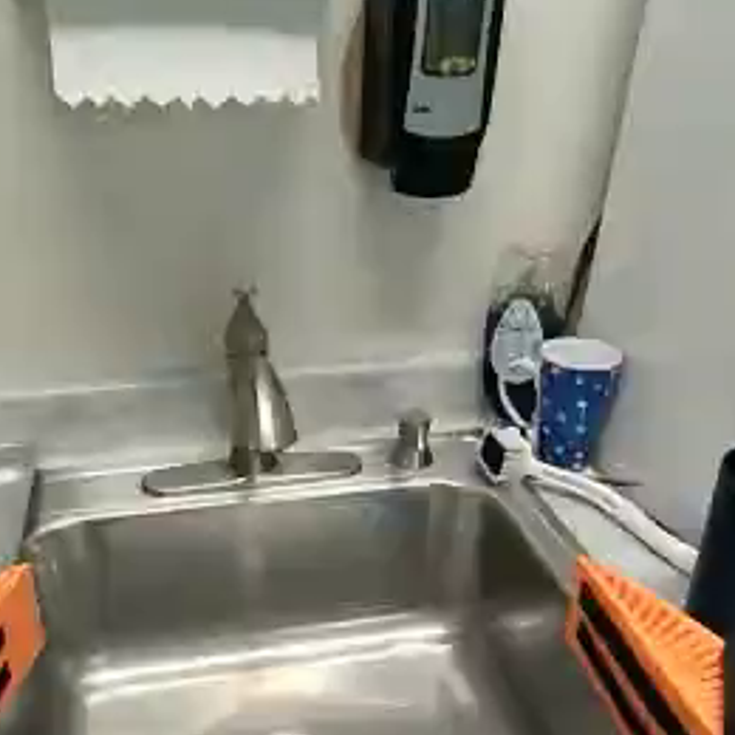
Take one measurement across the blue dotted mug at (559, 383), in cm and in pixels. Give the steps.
True span ~ 14.1 cm
Opposite edges: (536, 453), (574, 338)
Apparent span = sqrt((574 - 536)**2 + (453 - 338)**2) = 121 px
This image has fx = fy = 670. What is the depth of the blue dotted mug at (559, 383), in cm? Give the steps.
Depth = focal length * true span / apparent span = 670 * 14.1 / 121 = 78.1 cm
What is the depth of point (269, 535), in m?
0.786
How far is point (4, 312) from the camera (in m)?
0.768
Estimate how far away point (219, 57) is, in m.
0.508
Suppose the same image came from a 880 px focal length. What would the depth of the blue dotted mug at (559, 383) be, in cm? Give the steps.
Depth = focal length * true span / apparent span = 880 * 14.1 / 121 = 102.5 cm
